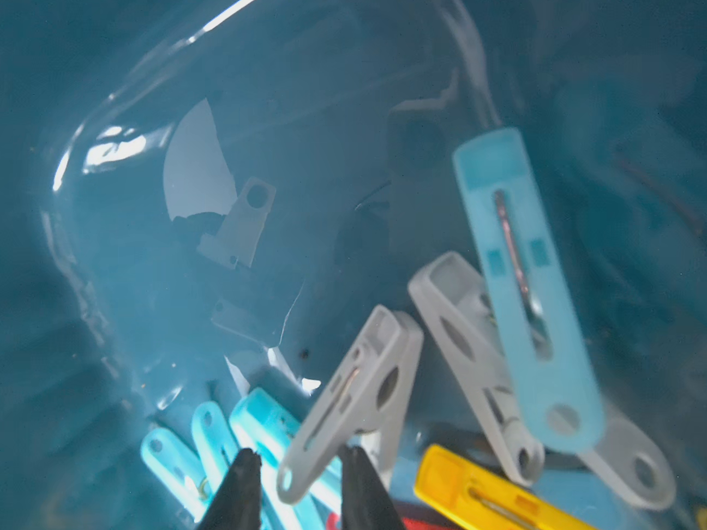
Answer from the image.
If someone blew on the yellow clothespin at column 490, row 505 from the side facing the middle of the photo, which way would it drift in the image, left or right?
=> right
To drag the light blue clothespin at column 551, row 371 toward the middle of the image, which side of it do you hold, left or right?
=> left
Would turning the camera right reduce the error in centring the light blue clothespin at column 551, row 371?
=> yes
